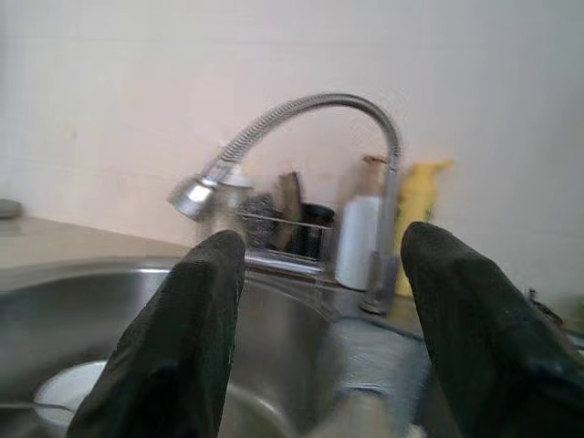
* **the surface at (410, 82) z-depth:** 21.8 in
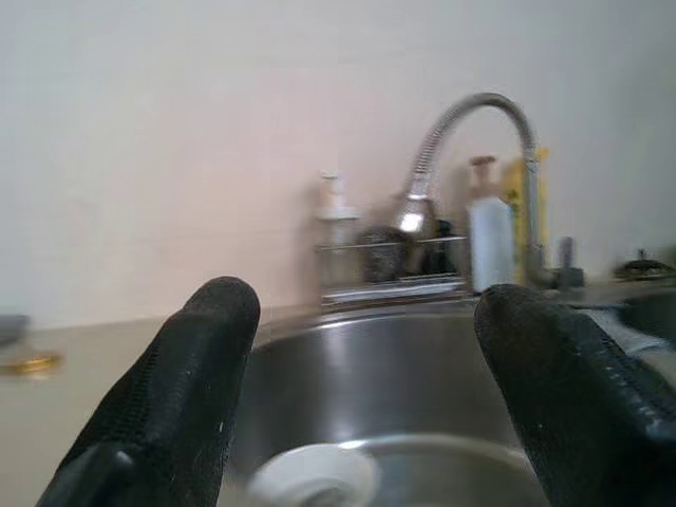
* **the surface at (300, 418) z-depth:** 19.2 in
